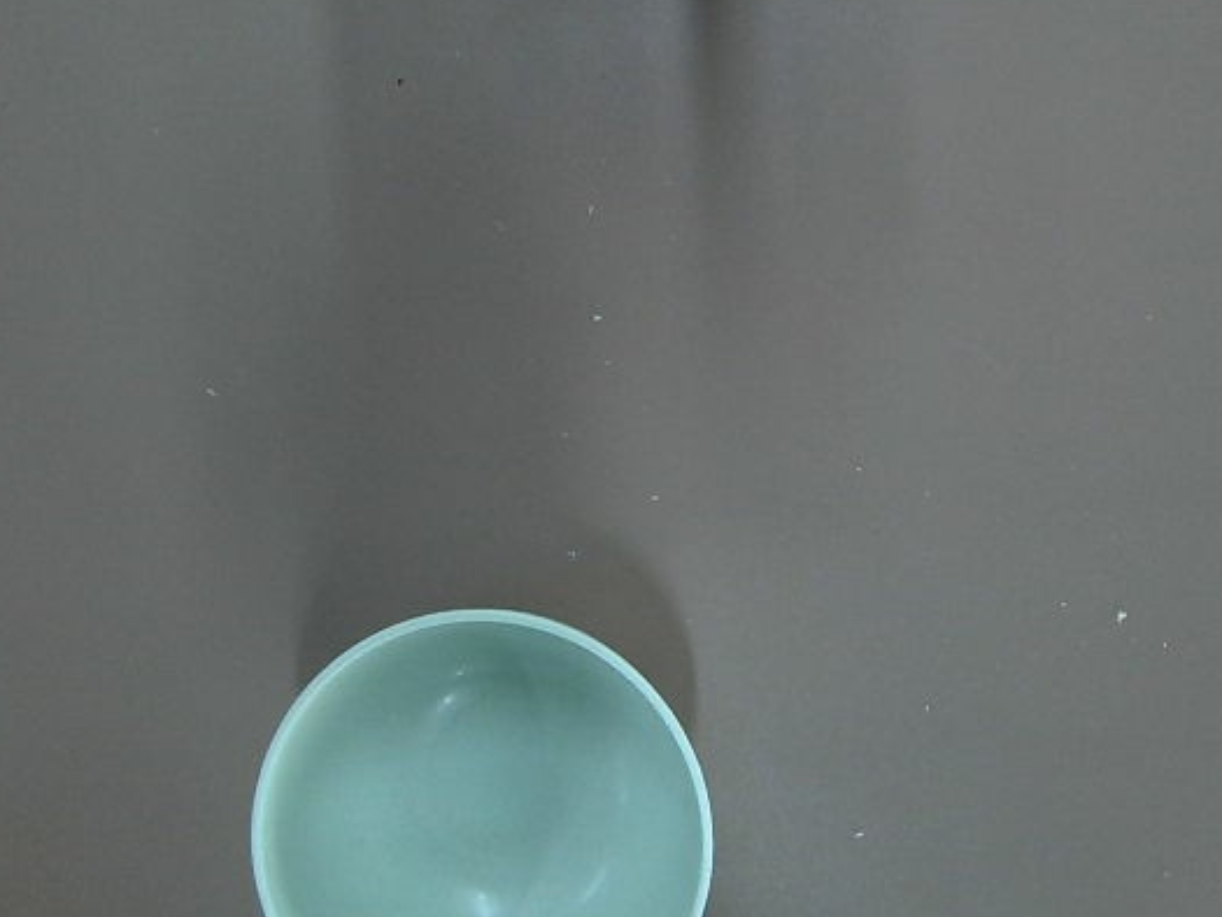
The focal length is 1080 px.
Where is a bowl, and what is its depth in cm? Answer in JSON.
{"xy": [480, 785], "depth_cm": 36.7}
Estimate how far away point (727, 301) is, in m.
0.36
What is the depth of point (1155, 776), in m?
0.36
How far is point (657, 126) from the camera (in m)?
0.36
